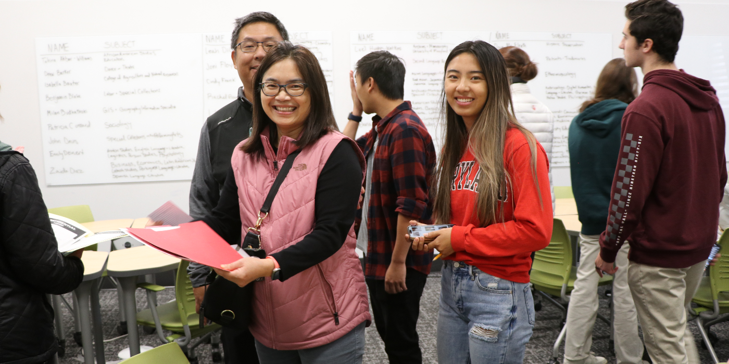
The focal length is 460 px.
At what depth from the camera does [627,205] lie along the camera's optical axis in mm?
1645

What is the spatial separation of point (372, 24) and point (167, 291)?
312cm

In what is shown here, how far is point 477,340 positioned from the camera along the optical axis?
128cm

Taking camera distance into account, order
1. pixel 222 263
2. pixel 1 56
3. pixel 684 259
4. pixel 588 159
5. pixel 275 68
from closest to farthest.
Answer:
pixel 222 263
pixel 275 68
pixel 684 259
pixel 588 159
pixel 1 56

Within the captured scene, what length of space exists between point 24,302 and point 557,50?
15.4 ft

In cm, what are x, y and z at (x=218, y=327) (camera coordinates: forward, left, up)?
(246, 78, -79)

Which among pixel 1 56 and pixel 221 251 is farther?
pixel 1 56

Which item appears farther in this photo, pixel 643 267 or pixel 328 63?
pixel 328 63

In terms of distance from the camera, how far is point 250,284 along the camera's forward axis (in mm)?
1216

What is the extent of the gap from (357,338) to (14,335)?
0.90 m

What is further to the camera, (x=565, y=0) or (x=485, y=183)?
(x=565, y=0)

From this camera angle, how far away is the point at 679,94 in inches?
64.2

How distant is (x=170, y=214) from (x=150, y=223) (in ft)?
0.17

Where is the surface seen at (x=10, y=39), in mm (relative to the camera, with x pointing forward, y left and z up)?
(4000, 3094, 1243)

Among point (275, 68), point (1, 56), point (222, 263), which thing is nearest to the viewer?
point (222, 263)

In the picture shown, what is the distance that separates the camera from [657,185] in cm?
166

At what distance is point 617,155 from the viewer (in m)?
2.23

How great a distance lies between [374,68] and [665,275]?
4.63 feet

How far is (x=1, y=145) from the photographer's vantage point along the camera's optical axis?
1189 mm

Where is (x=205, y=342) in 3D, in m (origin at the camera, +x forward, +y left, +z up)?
(2.99, 1.03, -1.05)

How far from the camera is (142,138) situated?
164 inches

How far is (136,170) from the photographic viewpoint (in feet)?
13.8

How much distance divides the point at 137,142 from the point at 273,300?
11.7ft
